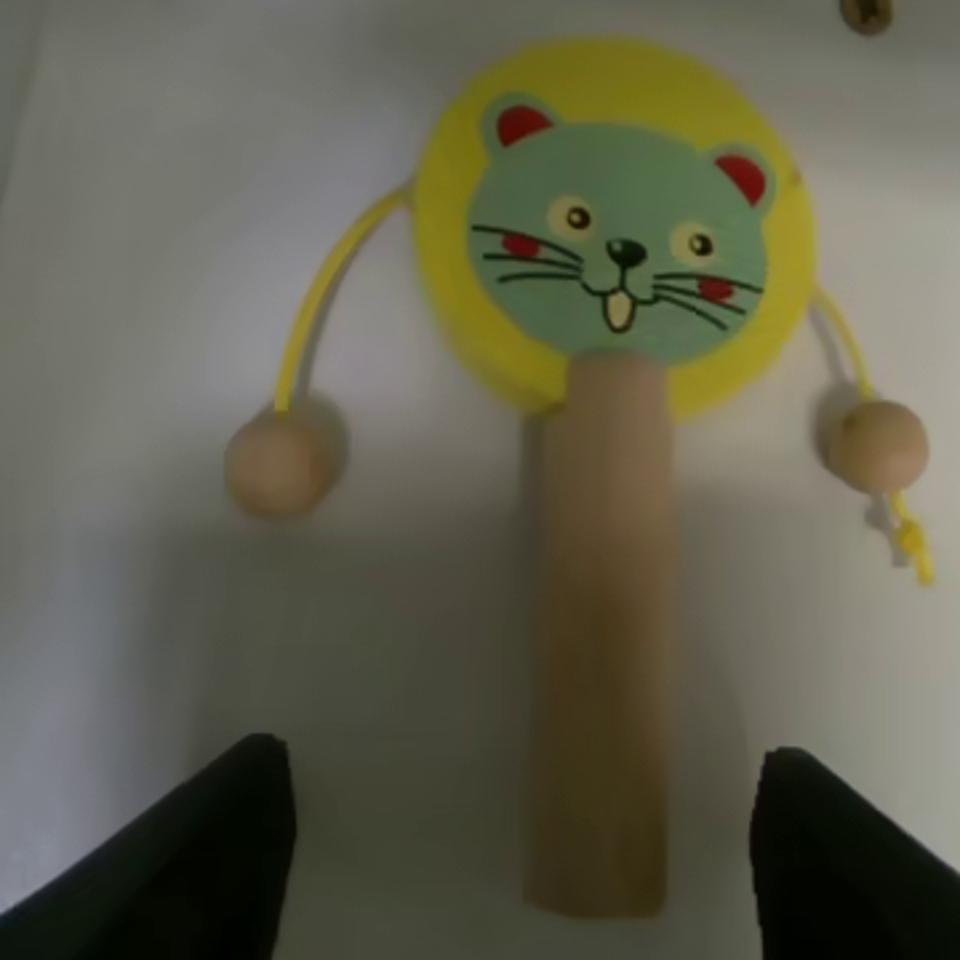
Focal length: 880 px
does the gripper's pointing line pass within 26 millimeters of the wooden rattle drum near 612,196
(Y/N)
N
How far must the end effector move forward until its tips are level with the wooden rattle drum near 612,196? (Unit: mm) Roughly is fine.
36 millimeters
